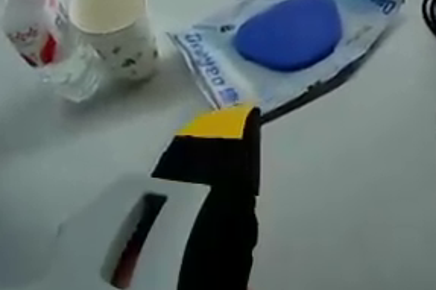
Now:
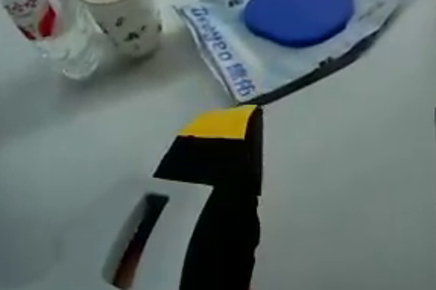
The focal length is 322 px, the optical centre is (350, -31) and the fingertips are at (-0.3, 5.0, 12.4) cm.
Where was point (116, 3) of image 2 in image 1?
[113, 34]
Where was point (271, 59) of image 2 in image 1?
[261, 84]
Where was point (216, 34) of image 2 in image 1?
[209, 59]
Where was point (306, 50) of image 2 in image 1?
[295, 75]
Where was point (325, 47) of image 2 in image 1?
[314, 71]
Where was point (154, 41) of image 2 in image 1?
[150, 66]
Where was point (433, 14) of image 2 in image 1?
[421, 35]
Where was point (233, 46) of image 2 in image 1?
[225, 71]
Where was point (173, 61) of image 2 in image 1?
[170, 84]
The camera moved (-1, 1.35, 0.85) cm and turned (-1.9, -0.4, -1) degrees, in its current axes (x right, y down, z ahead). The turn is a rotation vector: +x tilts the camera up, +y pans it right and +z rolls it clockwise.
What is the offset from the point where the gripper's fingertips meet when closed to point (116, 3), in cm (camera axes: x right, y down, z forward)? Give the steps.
Same point in image 1: (113, 34)
Lens distortion: too large to triangulate
Depth ≈ 17.2 cm
Right of the camera ≈ -15.6 cm
Down from the camera ≈ 2.3 cm
Offset = (right, down, depth) − fingertips = (-15.6, 2.3, 17.2) − (-0.3, 5.0, 12.4) = (-15.3, -2.7, 4.8) cm
Would the fingertips close on that exact spot? no
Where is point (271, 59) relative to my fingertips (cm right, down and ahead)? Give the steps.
Same point in image 1: (261, 84)
Lens distortion: too large to triangulate
Depth ≈ 24.5 cm
Right of the camera ≈ -6.3 cm
Down from the camera ≈ 7.3 cm
Offset = (right, down, depth) − fingertips = (-6.3, 7.3, 24.5) − (-0.3, 5.0, 12.4) = (-6.0, 2.3, 12.1) cm
Would the fingertips close on that exact spot? no
